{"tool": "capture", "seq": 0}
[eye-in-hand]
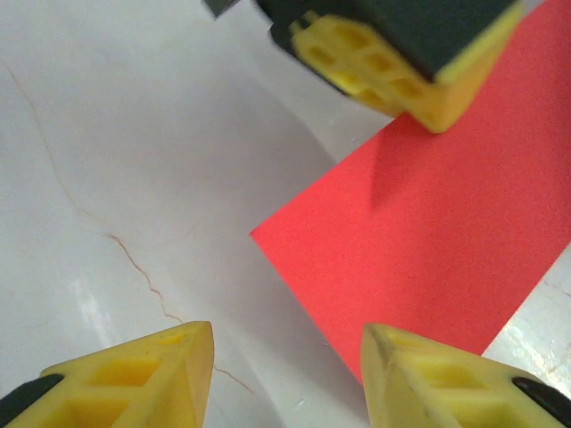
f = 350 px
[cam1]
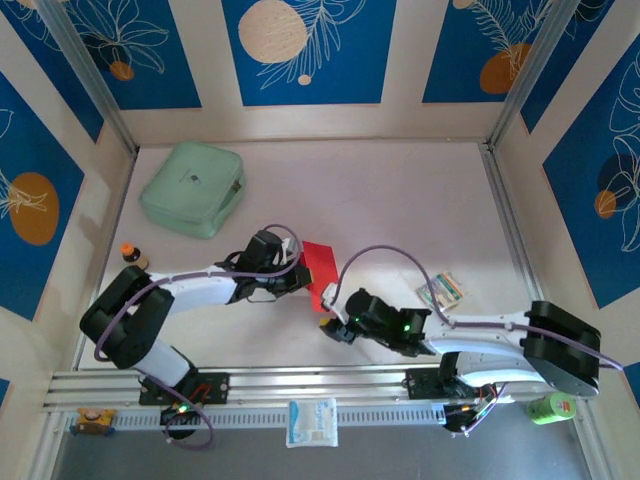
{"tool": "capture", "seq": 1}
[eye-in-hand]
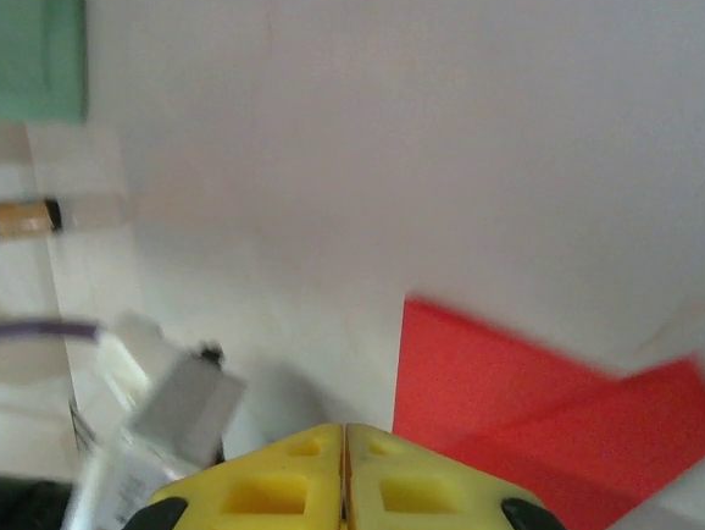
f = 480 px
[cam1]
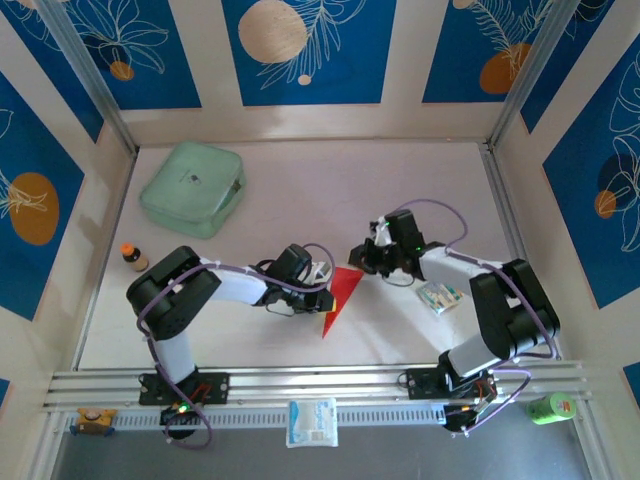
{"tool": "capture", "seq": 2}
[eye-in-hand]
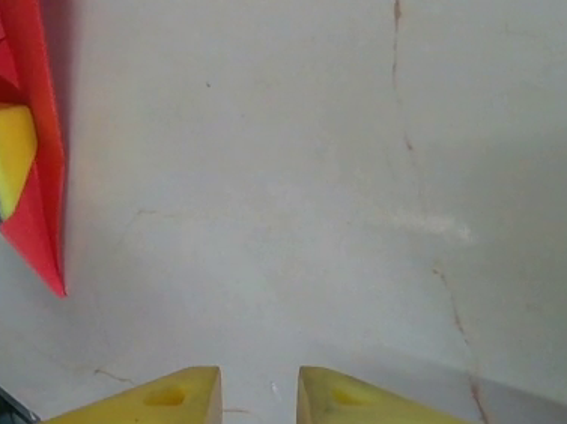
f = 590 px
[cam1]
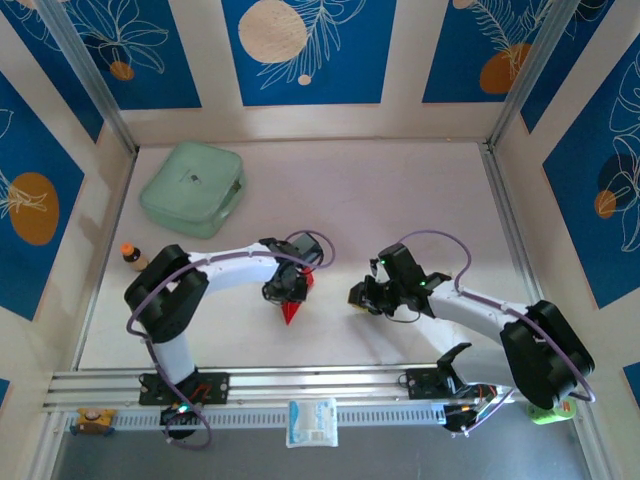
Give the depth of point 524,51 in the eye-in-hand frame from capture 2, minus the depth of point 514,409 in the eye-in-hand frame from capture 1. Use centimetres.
-4.4
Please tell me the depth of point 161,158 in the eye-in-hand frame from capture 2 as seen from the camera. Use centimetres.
15.6
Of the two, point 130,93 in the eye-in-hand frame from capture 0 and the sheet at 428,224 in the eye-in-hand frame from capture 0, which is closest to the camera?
sheet at 428,224 in the eye-in-hand frame from capture 0
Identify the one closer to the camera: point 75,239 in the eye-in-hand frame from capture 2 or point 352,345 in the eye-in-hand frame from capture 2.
point 352,345 in the eye-in-hand frame from capture 2
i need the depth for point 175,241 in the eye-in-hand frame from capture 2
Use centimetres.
16.7
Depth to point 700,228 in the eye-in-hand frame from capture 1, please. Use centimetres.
9.3
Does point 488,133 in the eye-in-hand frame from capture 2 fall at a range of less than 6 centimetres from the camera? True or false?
false
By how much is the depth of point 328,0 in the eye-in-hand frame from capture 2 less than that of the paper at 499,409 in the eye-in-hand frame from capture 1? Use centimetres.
2.9
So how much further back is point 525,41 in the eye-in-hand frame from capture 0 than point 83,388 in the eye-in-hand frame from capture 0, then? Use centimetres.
8.4
